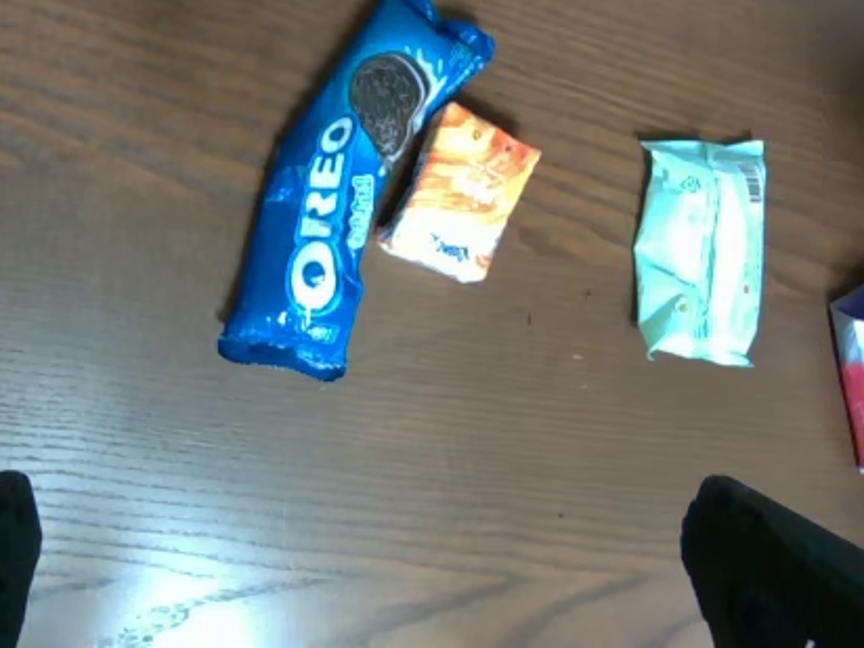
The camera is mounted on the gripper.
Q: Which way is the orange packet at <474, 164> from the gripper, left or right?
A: Right
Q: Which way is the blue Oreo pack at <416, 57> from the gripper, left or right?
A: Right
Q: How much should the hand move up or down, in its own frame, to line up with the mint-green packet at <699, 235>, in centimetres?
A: 6.9 centimetres down
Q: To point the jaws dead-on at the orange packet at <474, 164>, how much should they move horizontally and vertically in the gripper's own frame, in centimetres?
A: 5.4 centimetres right, 2.1 centimetres down
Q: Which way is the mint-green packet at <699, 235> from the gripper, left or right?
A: Right
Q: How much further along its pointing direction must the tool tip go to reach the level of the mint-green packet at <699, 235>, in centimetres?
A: 26.1 centimetres
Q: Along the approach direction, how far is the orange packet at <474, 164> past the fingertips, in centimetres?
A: 23.3 centimetres
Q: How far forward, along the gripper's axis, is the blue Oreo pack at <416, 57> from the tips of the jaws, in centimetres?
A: 24.3 centimetres
